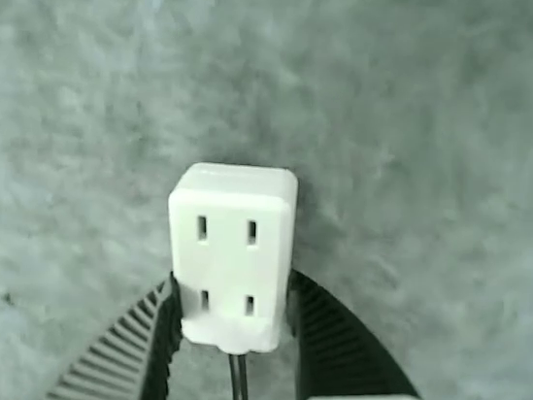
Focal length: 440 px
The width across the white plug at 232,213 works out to 2.9 centimeters.
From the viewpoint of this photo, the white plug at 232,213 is 10.0 centimeters away.
